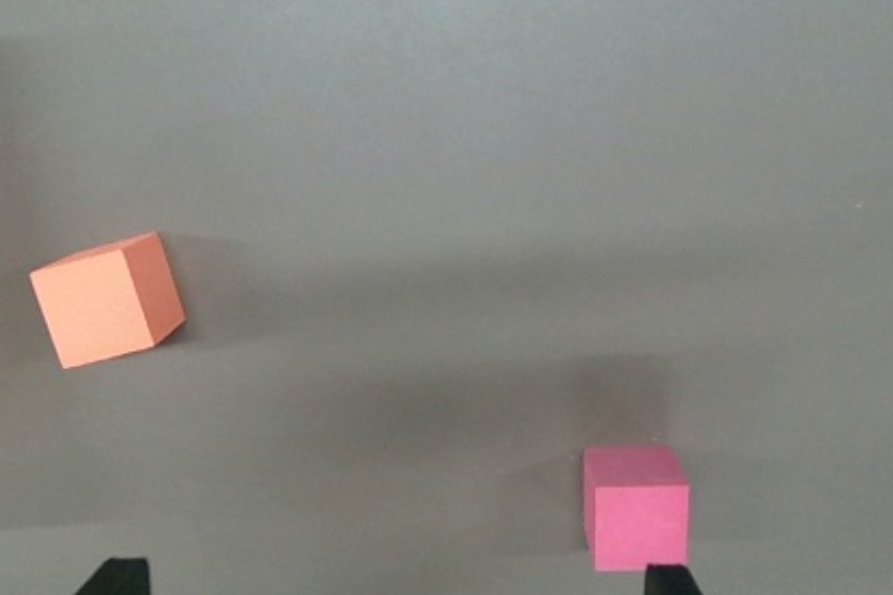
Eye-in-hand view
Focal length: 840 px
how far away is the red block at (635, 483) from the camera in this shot About 52.5 cm.
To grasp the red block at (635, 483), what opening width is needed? About 6.4 cm.
